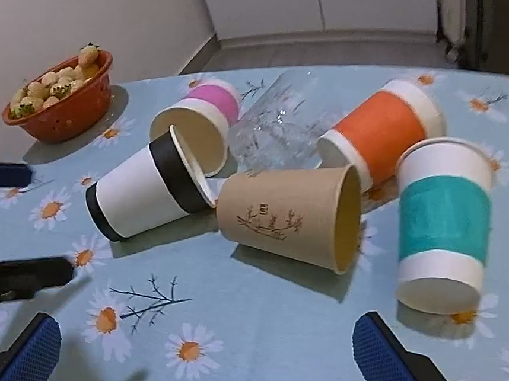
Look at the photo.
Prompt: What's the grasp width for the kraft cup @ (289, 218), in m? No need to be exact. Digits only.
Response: 0.06

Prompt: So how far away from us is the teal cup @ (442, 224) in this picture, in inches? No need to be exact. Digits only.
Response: 7

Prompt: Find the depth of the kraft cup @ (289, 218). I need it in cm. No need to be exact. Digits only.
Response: 21

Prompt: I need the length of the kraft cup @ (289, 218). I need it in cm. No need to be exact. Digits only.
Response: 10

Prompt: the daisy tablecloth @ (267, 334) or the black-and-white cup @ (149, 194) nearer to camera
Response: daisy tablecloth

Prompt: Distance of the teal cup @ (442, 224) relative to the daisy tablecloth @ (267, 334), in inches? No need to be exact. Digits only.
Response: 5

